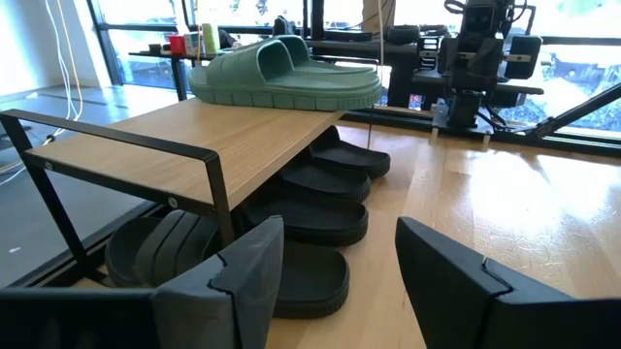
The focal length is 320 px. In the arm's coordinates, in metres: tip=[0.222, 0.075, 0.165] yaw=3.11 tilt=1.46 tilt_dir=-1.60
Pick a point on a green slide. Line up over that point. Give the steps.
Green slide: at (250, 78)
Going straight down, the gripper lands: below the image
Error right in the image ≈ -0.085 m
Error up in the image ≈ 0.287 m
Image right, in the arm's axes = (cos(yaw), sin(yaw)) = (cos(3.11), sin(3.11)) = (-1.000, 0.032)
Image up, in the arm's axes = (-sin(yaw), cos(yaw)) = (-0.032, -1.000)
Move = error right × image right + error up × image up = -0.085 × (-1.000, 0.032) + 0.287 × (-0.032, -1.000) = (0.076, -0.290) m
Target = tip + move = (0.222, 0.075) + (0.076, -0.290) = (0.298, -0.215) m
Length of the move = √(0.076² + (-0.290)²) = 0.300 m
Lined up before moving (within 0.02 m)? 0.300 ≥ 0.02, so no
